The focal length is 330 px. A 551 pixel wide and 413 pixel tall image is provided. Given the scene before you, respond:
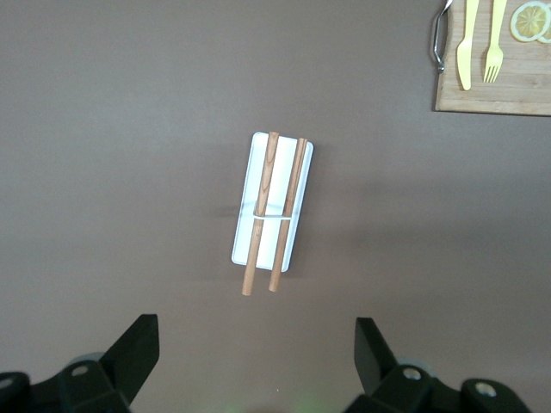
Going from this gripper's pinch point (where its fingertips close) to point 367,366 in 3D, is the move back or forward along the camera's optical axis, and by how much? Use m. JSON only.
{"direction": "back", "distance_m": 0.033}

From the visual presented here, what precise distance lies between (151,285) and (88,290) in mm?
123

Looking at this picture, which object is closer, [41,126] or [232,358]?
[41,126]

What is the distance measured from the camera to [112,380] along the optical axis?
11.2cm

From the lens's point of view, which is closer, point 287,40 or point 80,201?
point 287,40

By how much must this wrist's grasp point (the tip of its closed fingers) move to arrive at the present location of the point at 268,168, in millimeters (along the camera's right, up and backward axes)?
(-4, 121, -303)

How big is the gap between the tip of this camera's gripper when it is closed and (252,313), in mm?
500

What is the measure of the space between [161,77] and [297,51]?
0.235 metres

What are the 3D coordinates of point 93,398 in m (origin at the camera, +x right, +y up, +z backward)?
(-0.049, -0.050, -0.087)

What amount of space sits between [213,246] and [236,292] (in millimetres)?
98

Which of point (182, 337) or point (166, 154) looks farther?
point (182, 337)

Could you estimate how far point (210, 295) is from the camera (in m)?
0.637

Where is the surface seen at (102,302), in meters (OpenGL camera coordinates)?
(-0.337, -0.178, -0.637)

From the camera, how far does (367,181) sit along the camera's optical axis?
23.53 inches

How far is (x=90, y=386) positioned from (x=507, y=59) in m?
0.693

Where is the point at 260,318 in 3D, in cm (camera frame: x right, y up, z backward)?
(-3.4, -21.1, -64.5)

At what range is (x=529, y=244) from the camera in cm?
61.8

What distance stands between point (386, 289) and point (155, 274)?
17.25 inches

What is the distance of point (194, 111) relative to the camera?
0.576m

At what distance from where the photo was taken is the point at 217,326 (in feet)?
2.126

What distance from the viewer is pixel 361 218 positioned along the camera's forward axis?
61.0cm

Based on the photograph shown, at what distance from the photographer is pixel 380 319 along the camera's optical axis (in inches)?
25.38

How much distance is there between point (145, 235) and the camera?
24.19 inches

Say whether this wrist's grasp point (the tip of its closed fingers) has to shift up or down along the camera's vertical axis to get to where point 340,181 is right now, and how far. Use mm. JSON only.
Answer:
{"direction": "up", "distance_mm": 113}

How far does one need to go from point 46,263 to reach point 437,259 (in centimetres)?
73.4
